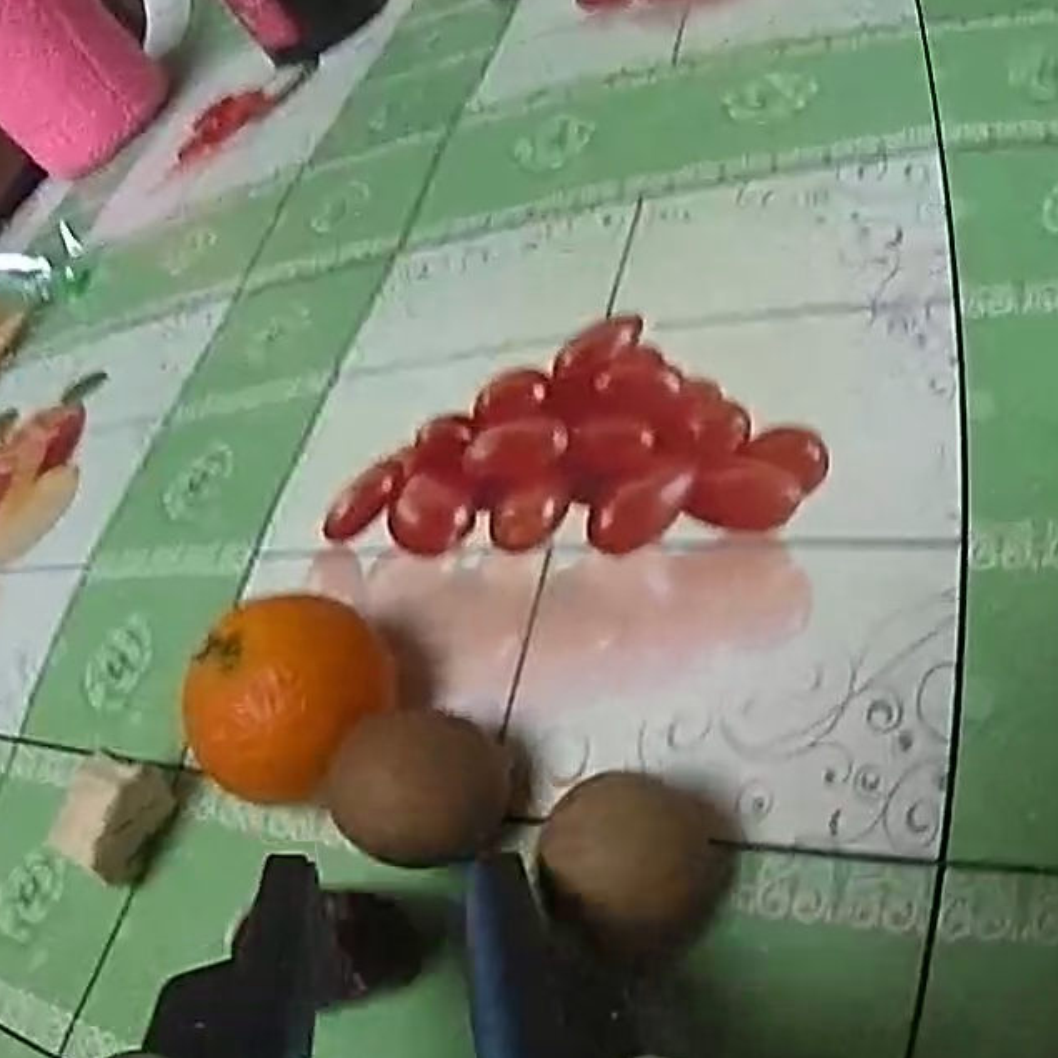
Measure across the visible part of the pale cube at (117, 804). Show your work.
True size ≈ 2.1 cm
Edge pixels: (81, 866), (140, 765)
Apparent size = √((140 - 81)² + (866 - 765)²) = 117 px
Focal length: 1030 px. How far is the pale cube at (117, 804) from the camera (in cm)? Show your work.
Distance = focal length × true size / apparent size = 1030 × 2.1 / 117 = 18.5 cm
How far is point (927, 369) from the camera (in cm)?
14.6
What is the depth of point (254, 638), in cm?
15.7
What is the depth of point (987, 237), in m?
0.151
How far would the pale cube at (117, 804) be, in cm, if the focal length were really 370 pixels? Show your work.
Distance = focal length × true size / apparent size = 370 × 2.1 / 117 = 6.6 cm
